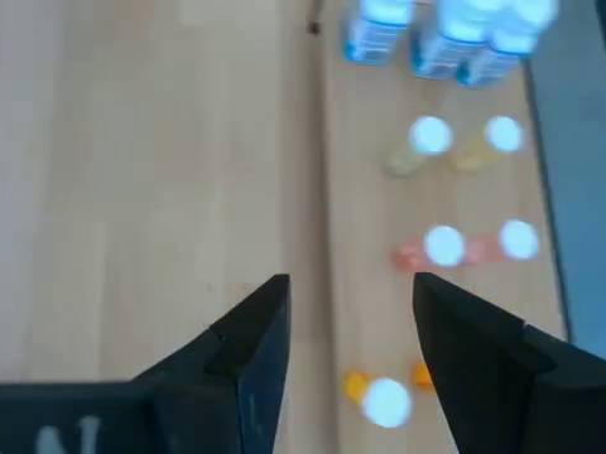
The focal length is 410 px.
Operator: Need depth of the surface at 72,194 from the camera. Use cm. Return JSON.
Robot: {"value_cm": 32.4}
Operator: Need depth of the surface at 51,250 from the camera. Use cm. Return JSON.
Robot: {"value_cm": 31.2}
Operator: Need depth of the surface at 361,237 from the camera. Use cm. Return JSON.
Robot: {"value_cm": 31.2}
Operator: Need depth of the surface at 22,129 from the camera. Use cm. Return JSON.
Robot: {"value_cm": 32.8}
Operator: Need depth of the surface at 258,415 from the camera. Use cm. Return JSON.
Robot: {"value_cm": 7.1}
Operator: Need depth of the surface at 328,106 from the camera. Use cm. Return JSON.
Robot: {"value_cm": 33.4}
